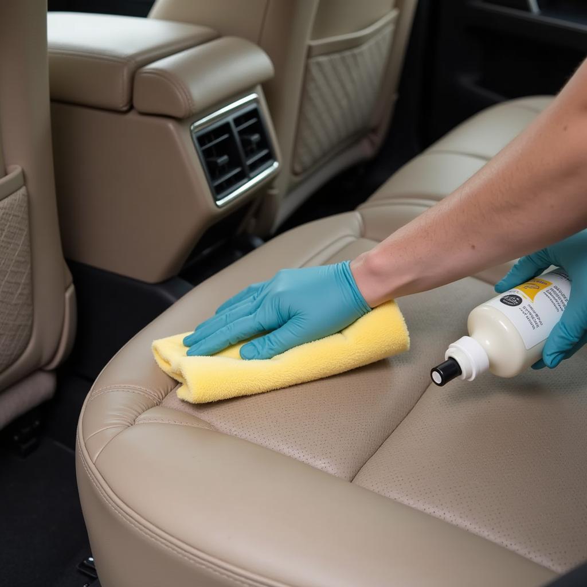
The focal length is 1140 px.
Please compute the straight-line distance between the folded cloth at pixel x=285, y=365 and the white plastic bottle at pixel x=508, y=330. In millimeters, please. Number only. -> 223
Roughly how far is the center console at pixel x=153, y=137 from the blue nitrile glove at pixel x=284, y=312 in the actual scene? In millimeters, please. Number only. -> 348
Between the surface at x=149, y=474 and the plastic trim piece at pixel x=219, y=117, what's the distance? In millimeters, please. Number only. -> 575
depth from camera for the plastic trim piece at pixel x=219, y=117
In millimeters, please. Number only. -> 1477
